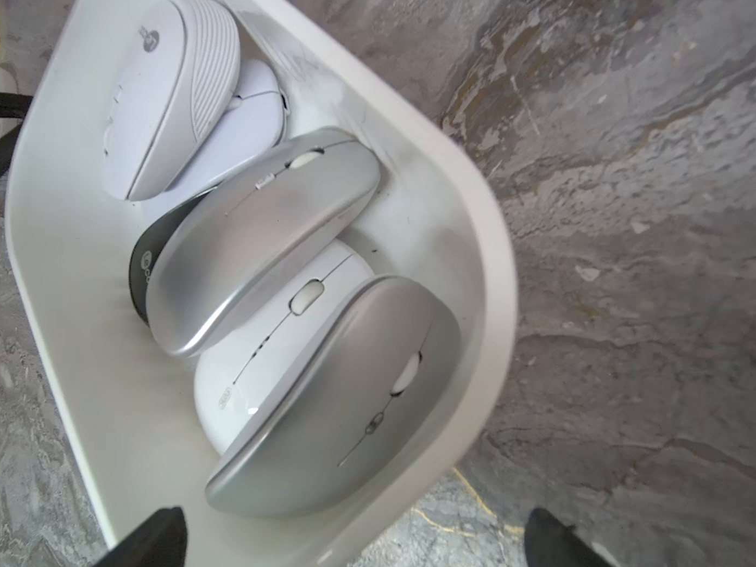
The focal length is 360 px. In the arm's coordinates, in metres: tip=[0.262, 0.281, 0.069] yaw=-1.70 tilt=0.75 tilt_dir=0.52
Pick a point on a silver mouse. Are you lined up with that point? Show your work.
Silver mouse: at (265, 236)
Spot straight below the gripper: (428, 469)
Offset right in the picture ~ -0.039 m
Offset up in the picture ~ 0.080 m
Picture right, in the arm's axes = (cos(yaw), sin(yaw)) = (cos(-1.70), sin(-1.70)) = (-0.129, -0.992)
Picture up, in the arm's axes = (-sin(yaw), cos(yaw)) = (0.992, -0.129)
Move = offset right * picture right + offset up * picture up = -0.039 * (-0.129, -0.992) + 0.080 * (0.992, -0.129) = (0.084, 0.028) m
Goal = tip + move = (0.262, 0.281) + (0.084, 0.028) = (0.346, 0.309) m
Distance to move = sqrt(0.084**2 + 0.028**2) = 0.089 m
Lined up (within 0.02 m)? 0.089 >= 0.02, so no
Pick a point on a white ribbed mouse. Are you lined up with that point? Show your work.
White ribbed mouse: at (169, 94)
Spot straight below the gripper: (428, 469)
Offset right in the picture ~ -0.089 m
Offset up in the picture ~ 0.143 m
Picture right, in the arm's axes = (cos(yaw), sin(yaw)) = (cos(-1.70), sin(-1.70)) = (-0.129, -0.992)
Picture up, in the arm's axes = (-sin(yaw), cos(yaw)) = (0.992, -0.129)
Move = offset right * picture right + offset up * picture up = -0.089 * (-0.129, -0.992) + 0.143 * (0.992, -0.129) = (0.153, 0.070) m
Goal = tip + move = (0.262, 0.281) + (0.153, 0.070) = (0.415, 0.351) m
Distance to move = sqrt(0.153**2 + 0.070**2) = 0.168 m
Lined up (within 0.02 m)? 0.168 >= 0.02, so no
